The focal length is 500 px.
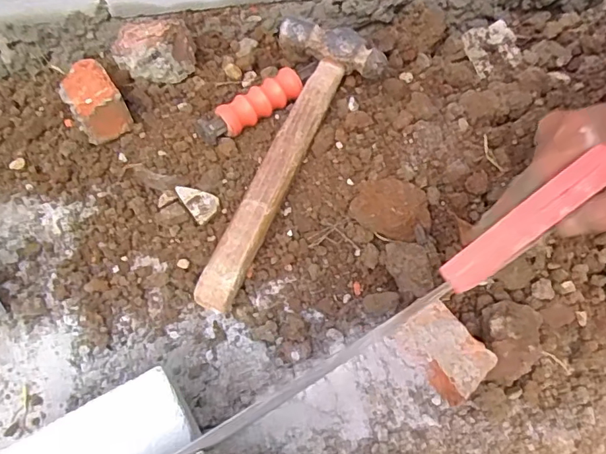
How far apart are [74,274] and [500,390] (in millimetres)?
382

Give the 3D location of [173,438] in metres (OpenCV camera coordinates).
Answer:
(-0.081, 0.133, 0.315)

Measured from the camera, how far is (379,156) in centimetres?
45.8

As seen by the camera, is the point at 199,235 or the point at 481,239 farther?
the point at 199,235

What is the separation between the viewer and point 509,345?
422mm

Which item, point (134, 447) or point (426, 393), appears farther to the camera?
point (426, 393)

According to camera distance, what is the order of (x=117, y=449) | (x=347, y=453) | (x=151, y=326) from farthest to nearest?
(x=151, y=326) → (x=347, y=453) → (x=117, y=449)

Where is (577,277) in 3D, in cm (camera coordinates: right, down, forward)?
(26.2, 4.8, 47.6)

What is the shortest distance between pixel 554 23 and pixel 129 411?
1.931 ft

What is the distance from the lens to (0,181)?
1.532 feet

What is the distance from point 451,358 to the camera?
0.40 metres

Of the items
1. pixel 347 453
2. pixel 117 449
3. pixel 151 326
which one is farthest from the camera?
pixel 151 326

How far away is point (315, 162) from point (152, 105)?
0.558ft

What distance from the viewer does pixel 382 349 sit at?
0.43 metres

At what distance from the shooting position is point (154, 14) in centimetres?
53.9

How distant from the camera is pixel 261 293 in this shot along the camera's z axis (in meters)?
0.44

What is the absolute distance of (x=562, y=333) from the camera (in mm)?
455

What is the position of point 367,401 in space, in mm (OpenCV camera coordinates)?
(52, 141, 403)

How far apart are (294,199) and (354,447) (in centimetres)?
21.3

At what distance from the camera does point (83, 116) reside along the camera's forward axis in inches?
17.59

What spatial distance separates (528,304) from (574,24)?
1.161 ft

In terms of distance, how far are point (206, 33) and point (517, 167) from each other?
1.143 ft

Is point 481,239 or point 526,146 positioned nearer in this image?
point 481,239
